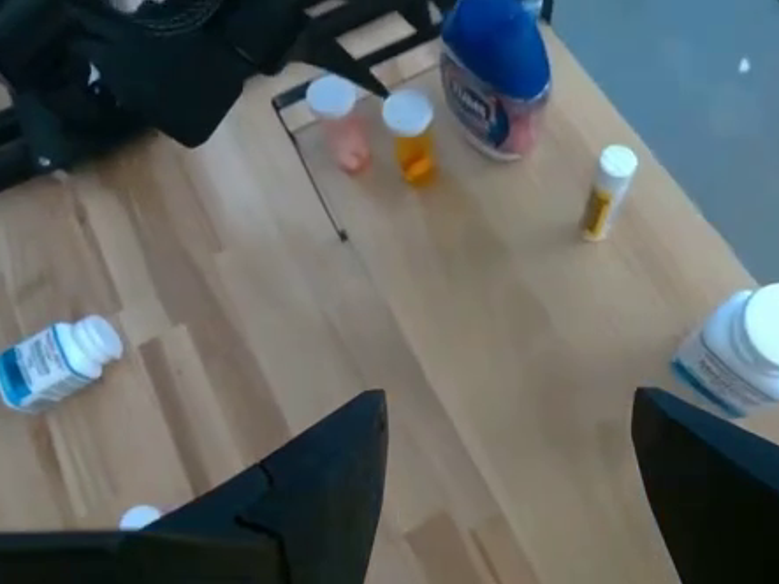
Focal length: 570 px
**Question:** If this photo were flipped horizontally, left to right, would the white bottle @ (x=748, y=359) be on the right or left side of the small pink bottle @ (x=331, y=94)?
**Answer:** Left.

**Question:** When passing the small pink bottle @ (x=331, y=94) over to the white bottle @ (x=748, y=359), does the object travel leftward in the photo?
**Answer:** No.

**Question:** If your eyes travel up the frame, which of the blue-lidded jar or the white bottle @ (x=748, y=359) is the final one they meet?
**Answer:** The blue-lidded jar.

